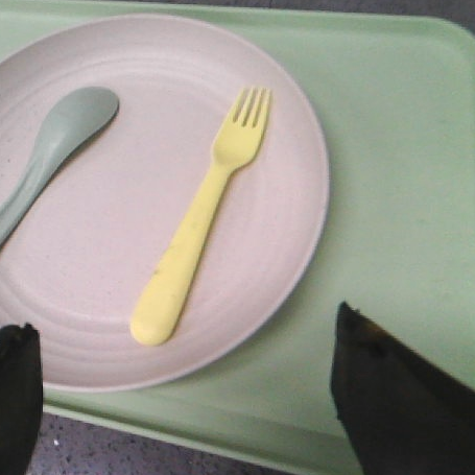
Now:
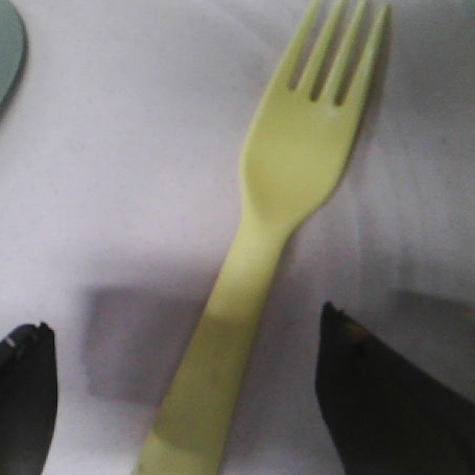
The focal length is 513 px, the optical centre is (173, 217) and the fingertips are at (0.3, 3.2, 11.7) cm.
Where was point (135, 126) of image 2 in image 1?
[164, 137]
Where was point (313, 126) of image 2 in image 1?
[243, 134]
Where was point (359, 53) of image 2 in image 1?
[261, 108]
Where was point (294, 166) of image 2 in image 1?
[234, 146]
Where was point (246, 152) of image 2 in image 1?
[214, 141]
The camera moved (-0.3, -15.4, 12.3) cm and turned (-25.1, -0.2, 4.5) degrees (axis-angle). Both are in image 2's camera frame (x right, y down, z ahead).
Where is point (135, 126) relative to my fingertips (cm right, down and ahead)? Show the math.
Match in image 1: (164, 137)
Lens distortion: small
With the camera's turn undone = (164, 137) rotated by (25.1, 0.2, -4.5) degrees = (147, -127)
Parallax in y = -127 - 126 = -253 px
Pixels from centre = -127 - 217 = -344 px
Depth = (focal length × move down - pixels from centre × move ahead) / parallax = (513 × (-15.4) - (-344) × 12.3) / (-253) = (-7900.2 - (-4231.2)) / (-253) = -3669 / (-253) = 14.5 cm
Right of the camera = (x - centre x) × depth / focal length = (135 - 173) × 14.5 / 513 = -1.1 cm
Down from the camera = (y - centre y) × depth / focal length = (126 - 217) × 14.5 / 513 = -2.6 cm
Offset = (right, down, depth) - fingertips = (-1.1, -2.6, 14.5) - (0.3, 3.2, 11.7) = (-1.4, -5.8, 2.8) cm
Between the fingers? no
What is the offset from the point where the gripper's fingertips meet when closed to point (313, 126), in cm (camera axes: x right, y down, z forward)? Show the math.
Match in image 1: (243, 134)
Lens distortion: small
With the camera's turn undone = (243, 134) rotated by (25.1, 0.2, -4.5) degrees = (241, -140)
Parallax in y = -140 - 126 = -266 px
Pixels from centre = -140 - 217 = -357 px
Depth = (focal length × move down - pixels from centre × move ahead) / parallax = (513 × (-15.4) - (-357) × 12.3) / (-266) = (-7900.2 - (-4391.1)) / (-266) = -3509.1 / (-266) = 13.2 cm
Right of the camera = (x - centre x) × depth / focal length = (313 - 173) × 13.2 / 513 = 3.6 cm
Down from the camera = (y - centre y) × depth / focal length = (126 - 217) × 13.2 / 513 = -2.3 cm
Offset = (right, down, depth) - fingertips = (3.6, -2.3, 13.2) - (0.3, 3.2, 11.7) = (3.3, -5.5, 1.5) cm
Between the fingers? no
